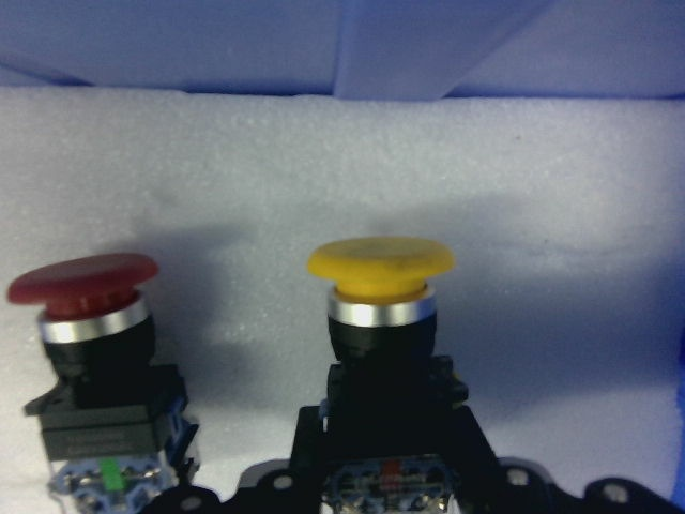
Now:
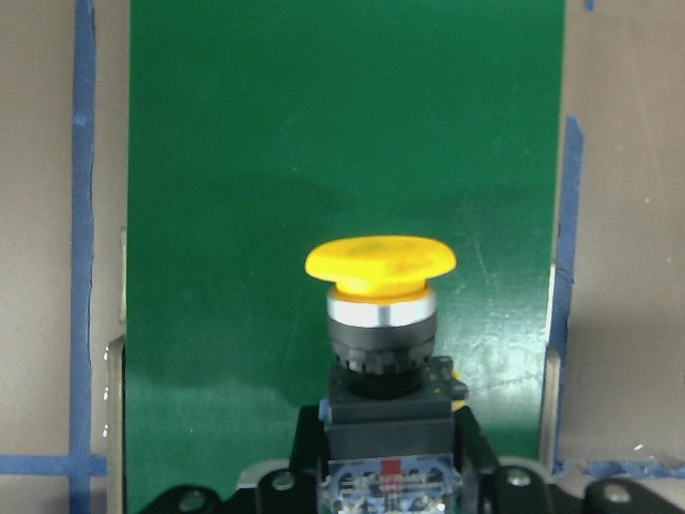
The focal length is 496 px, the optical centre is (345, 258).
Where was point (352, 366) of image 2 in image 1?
moved
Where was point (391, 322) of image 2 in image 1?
moved
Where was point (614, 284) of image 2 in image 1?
out of view
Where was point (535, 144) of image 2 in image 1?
out of view
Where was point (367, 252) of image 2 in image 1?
moved
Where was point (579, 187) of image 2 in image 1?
out of view
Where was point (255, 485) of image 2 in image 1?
on the gripper
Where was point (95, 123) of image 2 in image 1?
out of view
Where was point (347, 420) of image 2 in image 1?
moved
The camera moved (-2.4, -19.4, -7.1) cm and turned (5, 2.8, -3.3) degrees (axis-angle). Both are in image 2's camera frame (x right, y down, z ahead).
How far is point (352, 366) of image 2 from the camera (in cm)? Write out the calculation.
In image 1: it moved, so can't triangulate
Depth by eye ≈ 13.0 cm
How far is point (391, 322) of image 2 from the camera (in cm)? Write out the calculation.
In image 1: it moved, so can't triangulate
Depth by eye ≈ 12.5 cm
